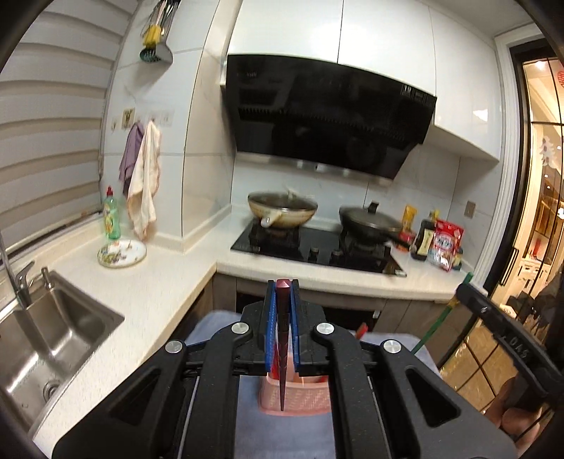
Is the white kitchen counter at <148, 282> nearer to the point the photo was taken from than the pink slotted basket at <294, 399>?
=> No.
Guess how far pixel <149, 84> is from the lens.
=> 559 mm.
Please give distance of the pink slotted basket at <294, 399> from the white kitchen counter at <148, 282>.
=> 506 mm.
What is the direct line distance between pixel <456, 130> and pixel <282, 154>?
=> 894 mm.
